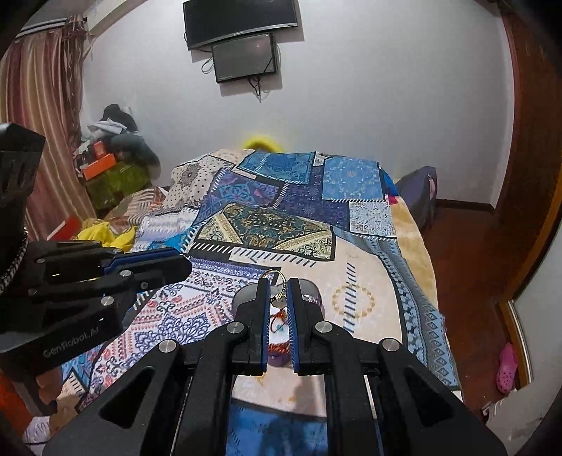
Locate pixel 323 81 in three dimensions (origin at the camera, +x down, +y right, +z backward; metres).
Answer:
(-0.915, 0.305, -1.066)

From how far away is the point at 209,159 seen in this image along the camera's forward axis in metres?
0.699

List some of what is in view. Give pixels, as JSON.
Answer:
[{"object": "small pendant", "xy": [279, 296]}, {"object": "orange bracelet", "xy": [279, 347]}]

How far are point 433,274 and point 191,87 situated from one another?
5.440 ft

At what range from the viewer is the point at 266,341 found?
0.074 metres

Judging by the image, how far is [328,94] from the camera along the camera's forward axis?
1110mm

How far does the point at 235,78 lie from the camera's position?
3.546 feet

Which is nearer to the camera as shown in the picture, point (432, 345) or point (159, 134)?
point (432, 345)

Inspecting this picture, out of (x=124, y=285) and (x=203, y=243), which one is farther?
(x=203, y=243)

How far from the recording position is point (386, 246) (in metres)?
0.457

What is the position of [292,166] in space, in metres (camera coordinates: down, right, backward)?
(-0.241, 0.069, -0.775)

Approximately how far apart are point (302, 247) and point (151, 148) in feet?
5.749

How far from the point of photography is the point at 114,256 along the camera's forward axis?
117 millimetres

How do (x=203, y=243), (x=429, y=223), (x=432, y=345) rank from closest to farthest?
1. (x=432, y=345)
2. (x=203, y=243)
3. (x=429, y=223)

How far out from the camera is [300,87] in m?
1.117

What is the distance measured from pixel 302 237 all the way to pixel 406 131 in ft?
4.318

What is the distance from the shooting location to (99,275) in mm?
112

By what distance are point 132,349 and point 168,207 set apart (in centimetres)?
52.4
